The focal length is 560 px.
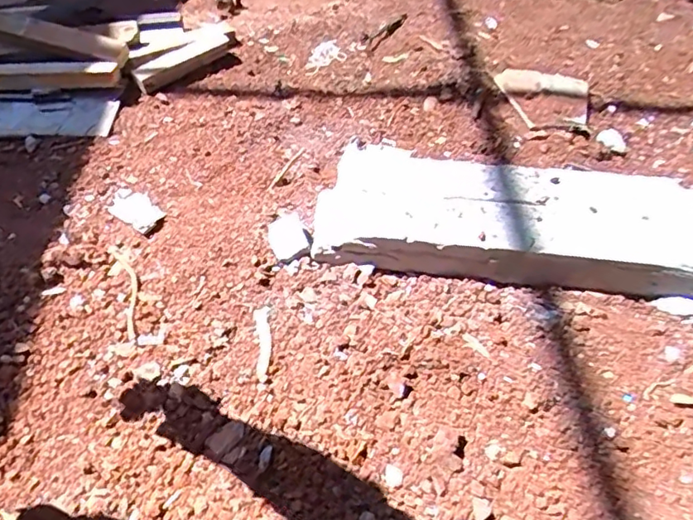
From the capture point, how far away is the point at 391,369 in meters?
0.76

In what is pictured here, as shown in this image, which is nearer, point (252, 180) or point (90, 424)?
point (90, 424)

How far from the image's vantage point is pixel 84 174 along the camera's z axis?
1.01 meters

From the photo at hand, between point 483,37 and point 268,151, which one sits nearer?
point 268,151

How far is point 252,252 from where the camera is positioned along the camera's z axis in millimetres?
891

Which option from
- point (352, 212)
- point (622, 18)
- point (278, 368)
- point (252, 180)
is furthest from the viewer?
point (622, 18)

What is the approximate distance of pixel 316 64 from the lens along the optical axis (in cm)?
130.6

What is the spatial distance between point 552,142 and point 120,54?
36.13 inches

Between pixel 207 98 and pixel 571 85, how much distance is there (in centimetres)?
76.6

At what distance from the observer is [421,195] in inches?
34.72

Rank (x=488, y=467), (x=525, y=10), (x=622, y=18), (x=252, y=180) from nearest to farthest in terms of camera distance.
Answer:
1. (x=488, y=467)
2. (x=252, y=180)
3. (x=622, y=18)
4. (x=525, y=10)

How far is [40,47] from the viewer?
1191 millimetres

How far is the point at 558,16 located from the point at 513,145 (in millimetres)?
635

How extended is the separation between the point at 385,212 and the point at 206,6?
3.343ft

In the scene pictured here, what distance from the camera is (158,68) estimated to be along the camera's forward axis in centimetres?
127.5

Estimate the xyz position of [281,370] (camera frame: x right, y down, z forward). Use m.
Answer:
(-0.090, 0.154, 0.772)

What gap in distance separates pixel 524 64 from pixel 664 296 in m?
0.76

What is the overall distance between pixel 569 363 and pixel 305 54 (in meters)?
0.94

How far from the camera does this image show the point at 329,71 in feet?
4.24

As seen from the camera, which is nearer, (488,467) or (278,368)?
(488,467)

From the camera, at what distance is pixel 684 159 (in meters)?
1.04

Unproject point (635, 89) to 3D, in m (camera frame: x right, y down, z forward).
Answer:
(0.616, -0.366, 1.244)

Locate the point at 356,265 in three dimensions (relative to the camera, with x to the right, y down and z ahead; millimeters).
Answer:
(14, 8, 864)
